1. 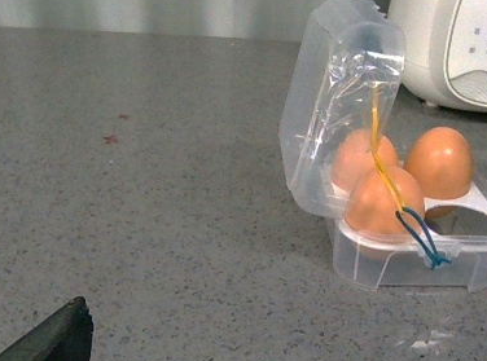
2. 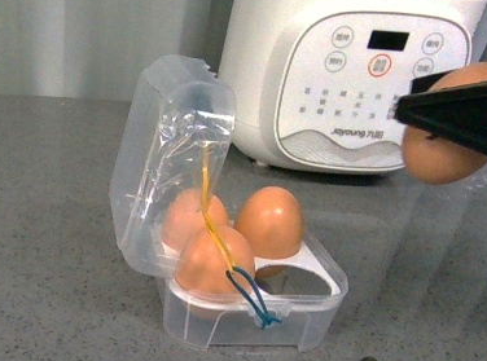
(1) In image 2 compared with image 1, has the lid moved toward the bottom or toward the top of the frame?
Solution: toward the bottom
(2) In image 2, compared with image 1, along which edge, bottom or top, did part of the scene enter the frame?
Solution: top
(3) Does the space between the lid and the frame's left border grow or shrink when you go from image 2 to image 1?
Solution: grow
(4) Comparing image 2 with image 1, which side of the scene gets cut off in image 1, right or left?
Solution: right
